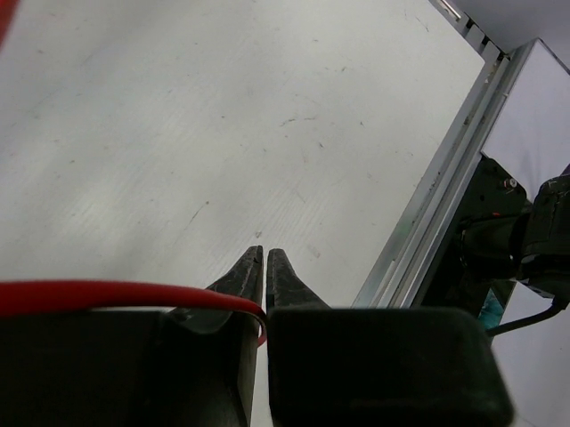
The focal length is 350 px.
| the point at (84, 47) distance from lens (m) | 0.257 |
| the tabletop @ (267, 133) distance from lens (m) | 0.301 |
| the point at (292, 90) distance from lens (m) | 0.314 |
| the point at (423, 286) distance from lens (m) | 0.338 |
